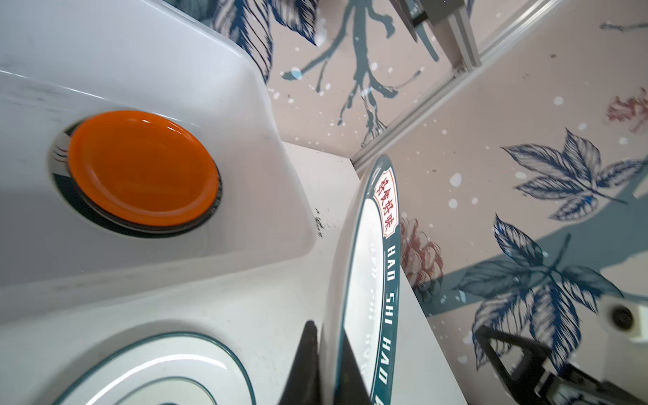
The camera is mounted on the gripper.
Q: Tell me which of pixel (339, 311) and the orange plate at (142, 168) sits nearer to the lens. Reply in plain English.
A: Pixel (339, 311), it seems.
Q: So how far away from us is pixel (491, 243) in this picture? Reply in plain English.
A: 23.2 inches or so.
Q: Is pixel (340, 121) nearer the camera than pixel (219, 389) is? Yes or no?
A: No.
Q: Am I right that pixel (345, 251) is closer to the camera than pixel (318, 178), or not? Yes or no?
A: Yes.
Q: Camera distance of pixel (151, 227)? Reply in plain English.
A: 10.7 inches from the camera.
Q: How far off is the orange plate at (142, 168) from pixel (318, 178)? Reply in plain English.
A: roughly 15.0 inches
